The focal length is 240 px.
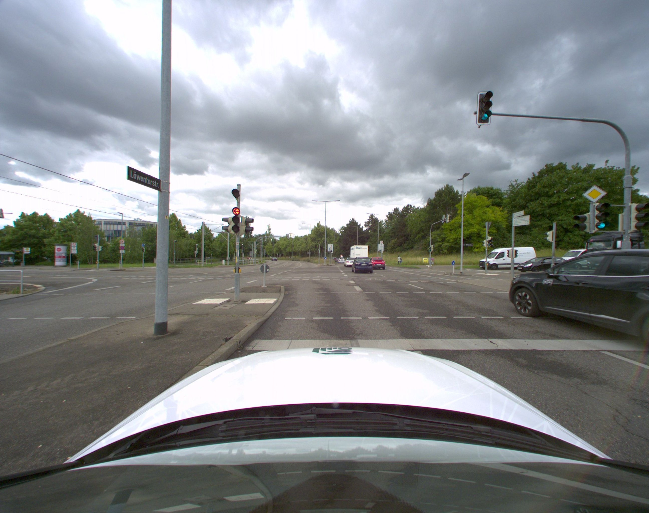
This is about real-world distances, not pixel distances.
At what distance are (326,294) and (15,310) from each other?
949 centimetres

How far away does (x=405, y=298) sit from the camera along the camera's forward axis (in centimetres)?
851

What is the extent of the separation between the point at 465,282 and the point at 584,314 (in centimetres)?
948

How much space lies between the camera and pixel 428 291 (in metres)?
10.2

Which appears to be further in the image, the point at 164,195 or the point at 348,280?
the point at 348,280

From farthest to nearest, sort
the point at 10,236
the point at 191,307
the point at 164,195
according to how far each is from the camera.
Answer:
the point at 10,236, the point at 191,307, the point at 164,195

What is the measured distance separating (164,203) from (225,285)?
31.4 ft

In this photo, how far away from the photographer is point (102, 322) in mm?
5744

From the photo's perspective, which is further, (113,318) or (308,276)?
(308,276)

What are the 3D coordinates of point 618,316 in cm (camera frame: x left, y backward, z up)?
(-488, -410, -103)

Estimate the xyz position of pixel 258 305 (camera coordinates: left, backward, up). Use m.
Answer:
(2.18, -7.51, -1.54)

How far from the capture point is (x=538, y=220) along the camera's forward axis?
44306 millimetres

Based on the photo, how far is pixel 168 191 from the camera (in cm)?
434

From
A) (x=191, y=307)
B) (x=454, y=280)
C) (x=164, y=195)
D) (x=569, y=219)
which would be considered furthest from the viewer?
(x=569, y=219)

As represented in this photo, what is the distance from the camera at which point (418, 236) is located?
58268 mm

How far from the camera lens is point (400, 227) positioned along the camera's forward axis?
7006cm

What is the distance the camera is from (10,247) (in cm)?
5120

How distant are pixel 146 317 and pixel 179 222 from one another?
67117 mm

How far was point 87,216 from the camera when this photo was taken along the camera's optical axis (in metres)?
54.4

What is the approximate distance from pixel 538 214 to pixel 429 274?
129ft

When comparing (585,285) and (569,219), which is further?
(569,219)

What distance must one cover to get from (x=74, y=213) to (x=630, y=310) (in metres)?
80.4

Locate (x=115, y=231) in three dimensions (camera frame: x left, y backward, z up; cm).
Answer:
(6090, -6916, 655)
